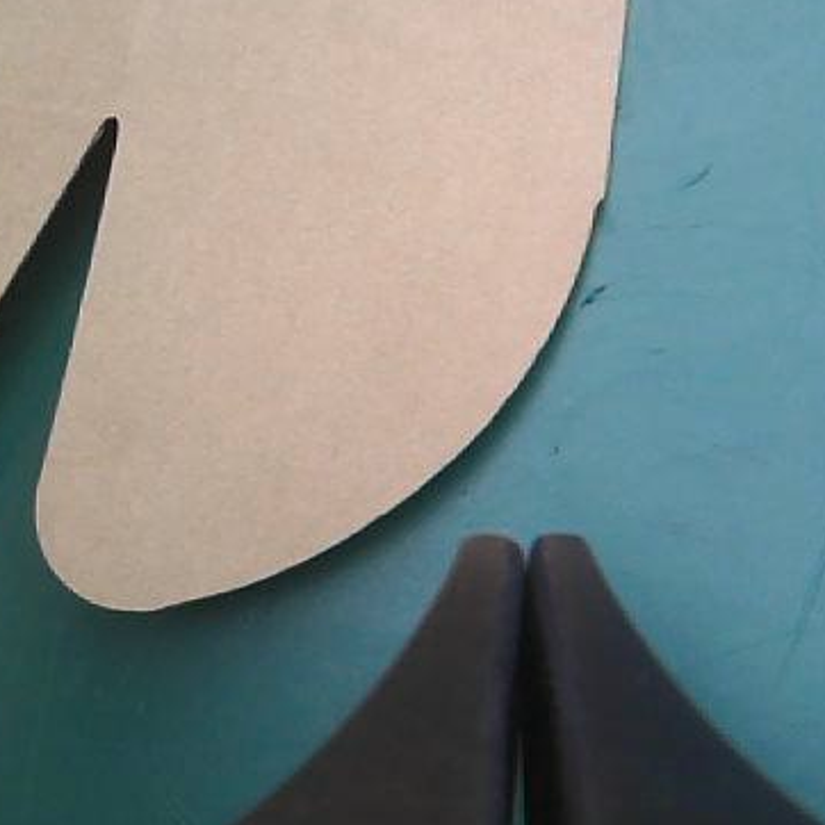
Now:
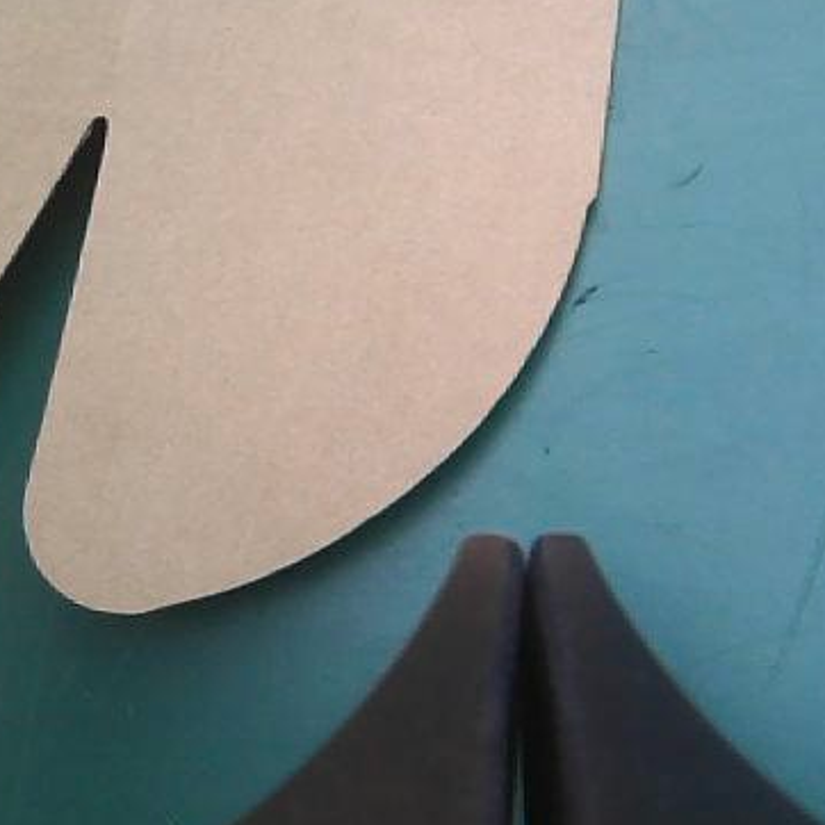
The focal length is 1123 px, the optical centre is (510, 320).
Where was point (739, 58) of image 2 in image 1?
[747, 58]
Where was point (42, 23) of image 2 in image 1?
[53, 25]
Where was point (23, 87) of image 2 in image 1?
[35, 89]
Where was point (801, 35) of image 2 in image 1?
[808, 35]
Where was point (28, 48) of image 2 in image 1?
[40, 50]
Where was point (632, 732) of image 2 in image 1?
on the gripper
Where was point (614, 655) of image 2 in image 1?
on the gripper
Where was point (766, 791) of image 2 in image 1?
on the gripper
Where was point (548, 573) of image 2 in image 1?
on the gripper
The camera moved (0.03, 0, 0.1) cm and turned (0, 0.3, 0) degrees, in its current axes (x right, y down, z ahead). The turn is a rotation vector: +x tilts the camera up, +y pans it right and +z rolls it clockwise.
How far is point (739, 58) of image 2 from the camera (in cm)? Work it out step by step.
In image 1: (747, 58)
Lens distortion: small
Corrected for the turn = (747, 58) rotated by (0, -0.3, 0) degrees = (741, 58)
Parallax in x = 741 − 739 = 2 px, too small to triangulate
Estimated depth ≈ 20.1 cm
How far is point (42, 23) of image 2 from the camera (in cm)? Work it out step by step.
In image 1: (53, 25)
Lens distortion: small
Corrected for the turn = (53, 25) rotated by (0, -0.3, 0) degrees = (46, 24)
Parallax in x = 46 − 42 = 4 px, too small to triangulate
Estimated depth ≈ 22.0 cm
